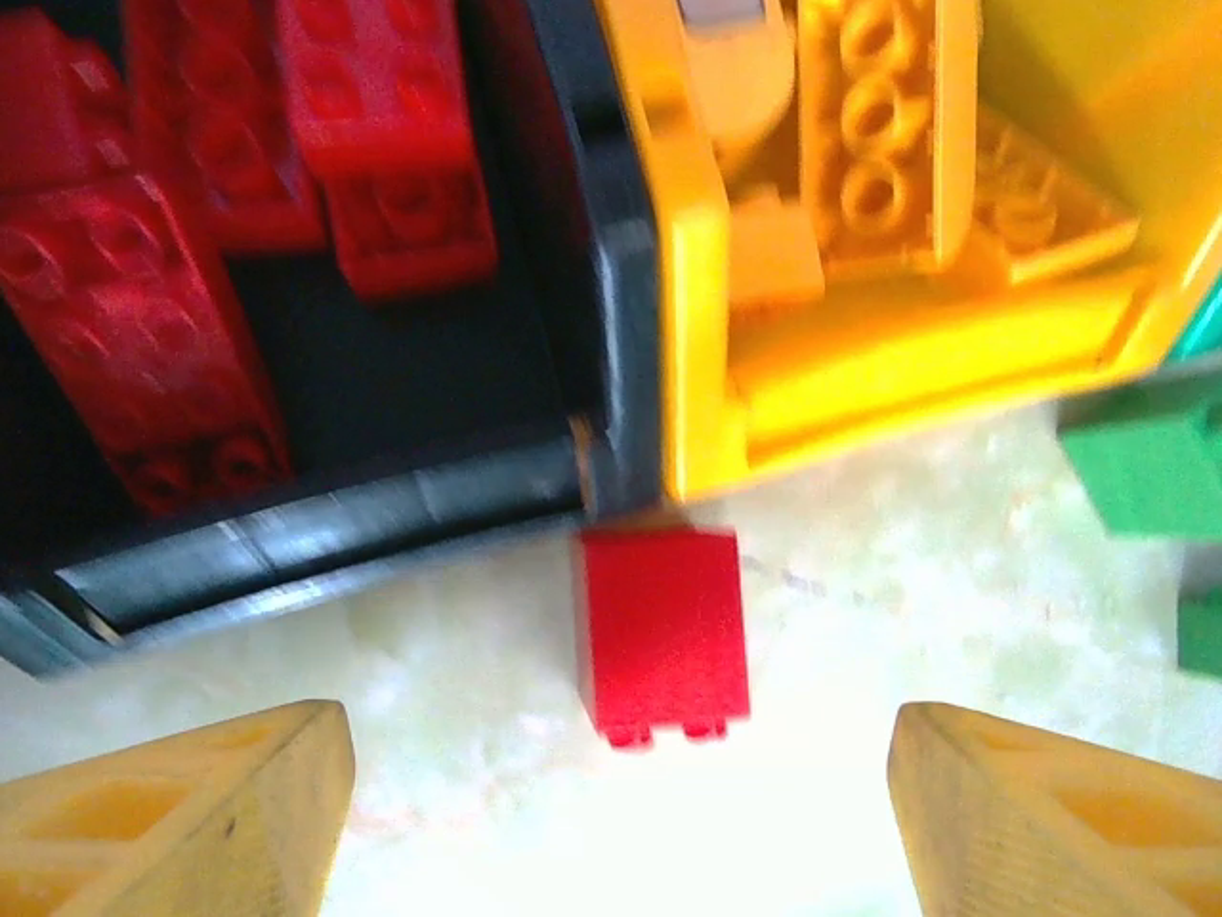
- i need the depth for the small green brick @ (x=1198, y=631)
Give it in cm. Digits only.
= 19.7
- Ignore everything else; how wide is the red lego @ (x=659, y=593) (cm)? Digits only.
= 3.3
